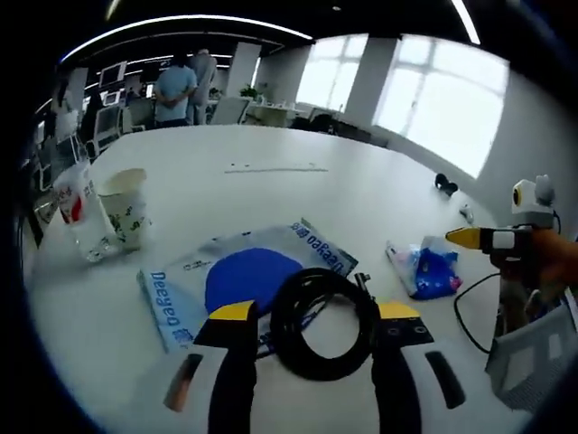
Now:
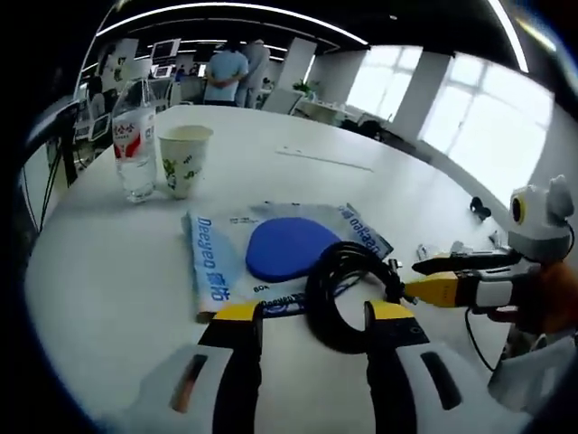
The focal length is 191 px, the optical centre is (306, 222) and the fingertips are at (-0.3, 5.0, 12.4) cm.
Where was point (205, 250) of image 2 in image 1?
[165, 307]
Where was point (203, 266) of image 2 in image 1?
[167, 325]
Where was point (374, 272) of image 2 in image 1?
[341, 292]
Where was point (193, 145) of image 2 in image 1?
[131, 194]
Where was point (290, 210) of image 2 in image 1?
[241, 241]
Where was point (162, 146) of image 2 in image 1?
[103, 201]
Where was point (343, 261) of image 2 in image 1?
[307, 287]
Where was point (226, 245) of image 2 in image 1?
[184, 296]
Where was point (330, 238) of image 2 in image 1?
[289, 264]
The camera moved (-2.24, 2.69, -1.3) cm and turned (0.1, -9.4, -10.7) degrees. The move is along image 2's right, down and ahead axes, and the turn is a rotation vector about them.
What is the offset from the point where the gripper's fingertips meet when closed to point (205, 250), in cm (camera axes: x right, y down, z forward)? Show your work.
In image 1: (165, 307)
Lens distortion: too large to triangulate
Depth by eye ≈ 15.0 cm
Right of the camera ≈ -8.9 cm
Down from the camera ≈ 2.5 cm
Offset = (right, down, depth) - fingertips = (-8.9, 2.5, 15.0) - (-0.3, 5.0, 12.4) = (-8.6, -2.5, 2.6) cm
Would closing now pinch that exact spot? no
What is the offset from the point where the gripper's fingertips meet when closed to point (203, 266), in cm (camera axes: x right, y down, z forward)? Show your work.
In image 1: (167, 325)
Lens distortion: too large to triangulate
Depth by eye ≈ 13.8 cm
Right of the camera ≈ -8.5 cm
Down from the camera ≈ 3.6 cm
Offset = (right, down, depth) - fingertips = (-8.5, 3.6, 13.8) - (-0.3, 5.0, 12.4) = (-8.2, -1.4, 1.4) cm
Would closing now pinch that exact spot? no
